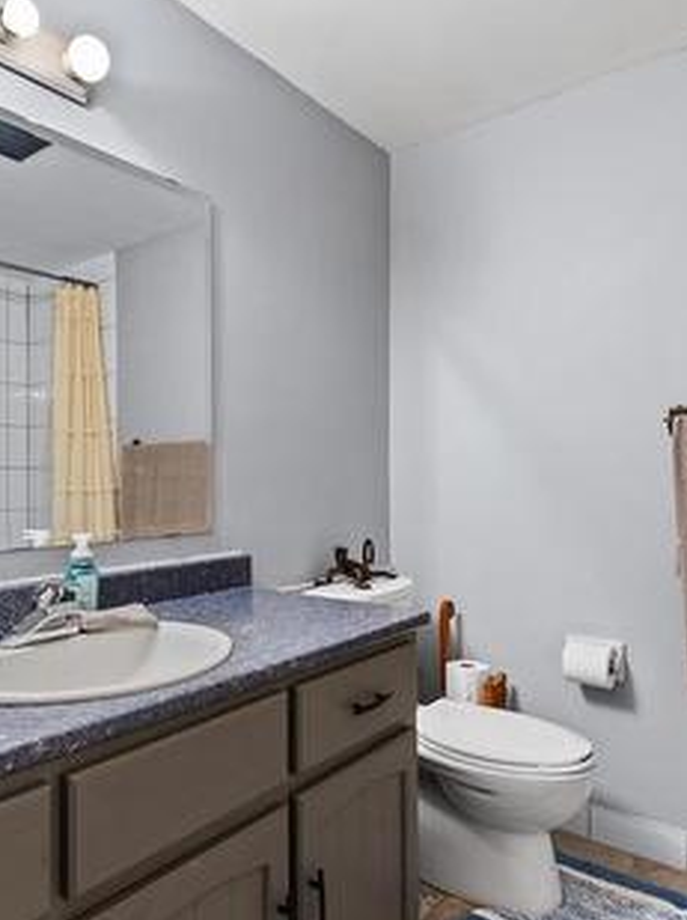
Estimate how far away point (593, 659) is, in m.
2.100
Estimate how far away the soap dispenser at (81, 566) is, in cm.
148.9
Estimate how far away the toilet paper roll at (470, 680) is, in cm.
228.0
